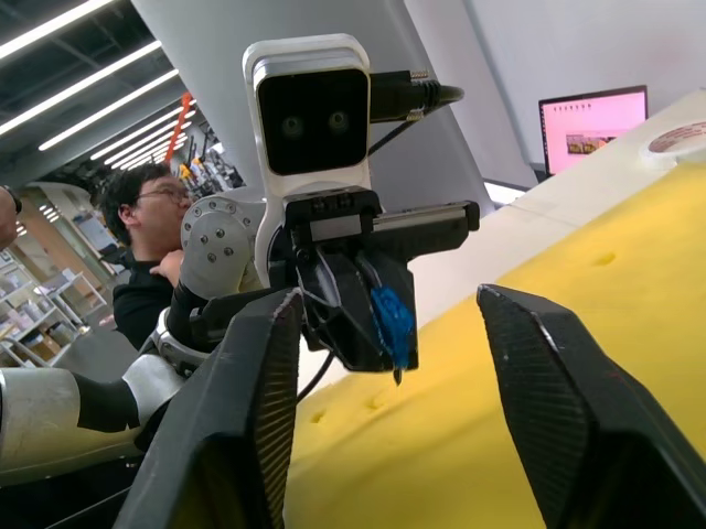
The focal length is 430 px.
Of the pair pixel <295, 213> and pixel <555, 107>, the one farther out is pixel <555, 107>.
From where the picture was taken, pixel <499, 337> is about 9.2 centimeters away.
From where the picture was taken, pixel <169, 173> is about 111.4 centimeters away.
The 3D distance between pixel <295, 213> and pixel <169, 173> comes to 107.9 centimeters.
The distance between the lens and pixel <166, 314> is 30.8 centimeters.
